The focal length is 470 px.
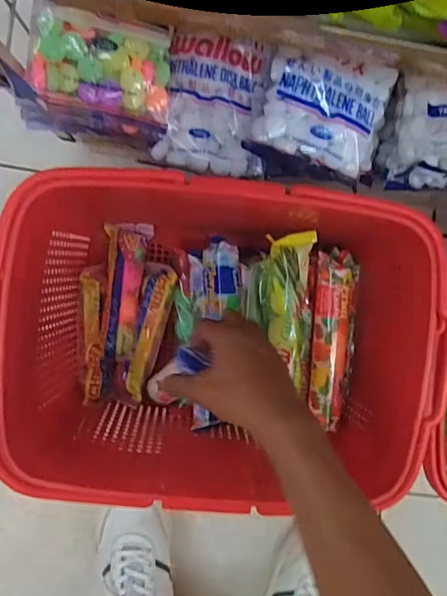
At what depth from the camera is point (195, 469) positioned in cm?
46.6

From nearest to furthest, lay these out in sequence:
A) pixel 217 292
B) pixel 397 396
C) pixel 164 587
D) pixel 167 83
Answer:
pixel 167 83 → pixel 397 396 → pixel 217 292 → pixel 164 587

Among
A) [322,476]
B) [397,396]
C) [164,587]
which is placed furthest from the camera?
[164,587]

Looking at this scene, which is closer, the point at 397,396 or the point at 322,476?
the point at 322,476

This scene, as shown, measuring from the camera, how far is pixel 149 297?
22.90 inches

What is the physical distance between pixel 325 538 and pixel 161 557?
429 millimetres

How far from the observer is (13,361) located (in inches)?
16.82

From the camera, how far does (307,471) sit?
12.65 inches

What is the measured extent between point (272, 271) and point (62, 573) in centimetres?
55.6

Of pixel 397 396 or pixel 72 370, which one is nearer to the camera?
pixel 397 396

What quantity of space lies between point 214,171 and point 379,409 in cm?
30.5

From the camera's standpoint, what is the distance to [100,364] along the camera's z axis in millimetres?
586

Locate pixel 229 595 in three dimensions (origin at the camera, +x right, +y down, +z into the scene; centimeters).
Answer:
(1.0, 46.2, 73.3)

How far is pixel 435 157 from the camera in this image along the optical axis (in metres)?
0.44

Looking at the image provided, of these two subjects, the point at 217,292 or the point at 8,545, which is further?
the point at 8,545

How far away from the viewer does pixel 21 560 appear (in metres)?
0.70

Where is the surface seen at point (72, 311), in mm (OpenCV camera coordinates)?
(-187, 17, 587)

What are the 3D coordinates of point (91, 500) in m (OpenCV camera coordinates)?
(-0.119, 0.184, 0.428)

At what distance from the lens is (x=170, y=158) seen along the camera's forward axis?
46.5 cm

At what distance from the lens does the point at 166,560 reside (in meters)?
0.66

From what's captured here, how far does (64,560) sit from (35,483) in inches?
14.47

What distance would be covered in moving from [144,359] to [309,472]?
31.7 cm

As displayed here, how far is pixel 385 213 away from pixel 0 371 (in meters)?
0.37
